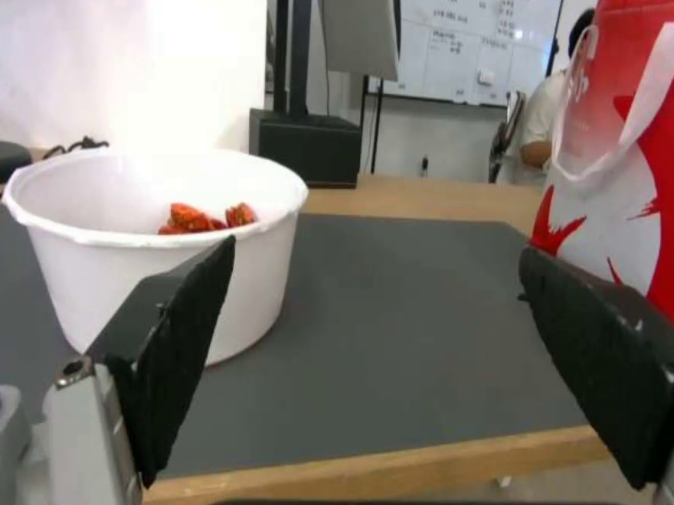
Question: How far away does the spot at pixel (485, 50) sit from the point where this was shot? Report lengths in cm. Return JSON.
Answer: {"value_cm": 304.5}

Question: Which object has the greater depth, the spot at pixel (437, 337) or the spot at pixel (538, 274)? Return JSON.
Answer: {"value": "spot at pixel (437, 337)"}

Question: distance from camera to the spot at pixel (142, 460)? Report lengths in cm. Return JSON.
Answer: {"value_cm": 8.1}

